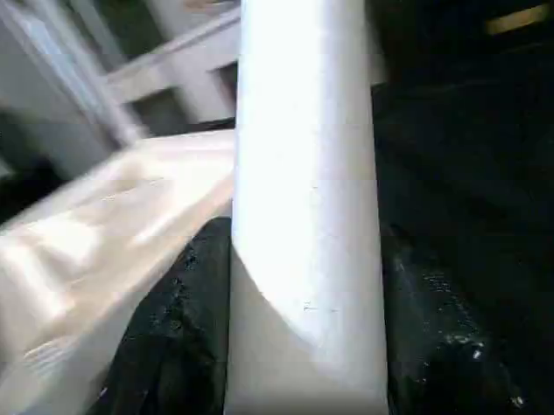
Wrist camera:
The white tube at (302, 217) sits 8cm from the camera.
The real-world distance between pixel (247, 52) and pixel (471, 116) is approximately 22cm.
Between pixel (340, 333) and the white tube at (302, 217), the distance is 3cm.
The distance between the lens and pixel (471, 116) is 26cm.
